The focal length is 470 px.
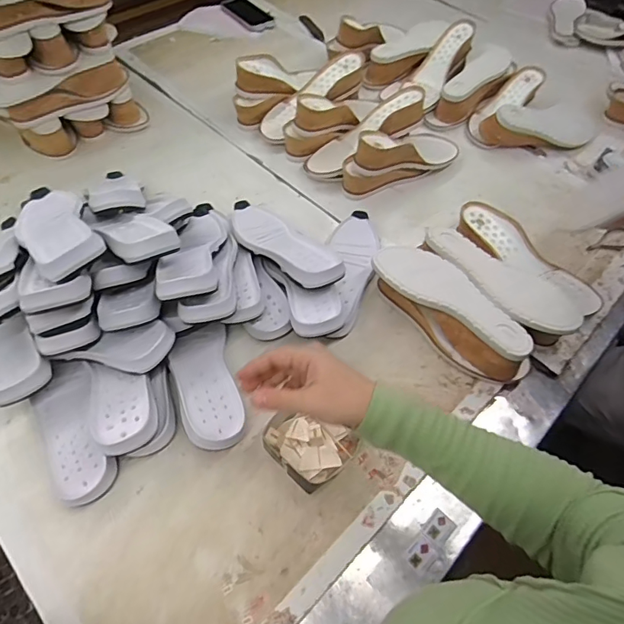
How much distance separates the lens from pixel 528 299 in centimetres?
67.3

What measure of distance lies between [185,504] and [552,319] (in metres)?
0.544

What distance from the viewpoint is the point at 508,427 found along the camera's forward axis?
64.8 cm

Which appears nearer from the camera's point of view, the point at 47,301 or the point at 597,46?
the point at 47,301

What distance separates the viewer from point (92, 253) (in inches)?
21.77

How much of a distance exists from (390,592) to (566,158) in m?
0.884

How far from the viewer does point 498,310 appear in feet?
2.145

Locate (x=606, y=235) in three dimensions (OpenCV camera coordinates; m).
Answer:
(0.531, -0.138, 0.838)

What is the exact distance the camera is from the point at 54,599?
497 millimetres

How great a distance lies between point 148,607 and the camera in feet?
1.635

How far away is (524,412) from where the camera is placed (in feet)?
2.202

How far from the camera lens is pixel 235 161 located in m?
0.925

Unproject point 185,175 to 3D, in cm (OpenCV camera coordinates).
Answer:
(-24.3, -26.2, 89.3)

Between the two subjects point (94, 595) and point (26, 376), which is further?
point (26, 376)

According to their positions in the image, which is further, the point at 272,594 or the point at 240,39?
the point at 240,39

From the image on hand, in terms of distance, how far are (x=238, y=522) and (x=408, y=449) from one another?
25.3cm

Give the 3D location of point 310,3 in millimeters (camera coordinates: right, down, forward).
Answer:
(-4, -872, 1317)

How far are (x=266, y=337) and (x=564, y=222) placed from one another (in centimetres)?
57.9

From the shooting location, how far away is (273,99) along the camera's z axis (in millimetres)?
968

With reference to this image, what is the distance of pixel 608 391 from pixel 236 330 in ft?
2.288

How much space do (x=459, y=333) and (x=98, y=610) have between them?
1.798ft

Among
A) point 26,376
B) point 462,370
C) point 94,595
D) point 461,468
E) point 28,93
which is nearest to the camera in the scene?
point 461,468

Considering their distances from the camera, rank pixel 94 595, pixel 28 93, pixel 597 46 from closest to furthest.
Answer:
pixel 94 595
pixel 28 93
pixel 597 46
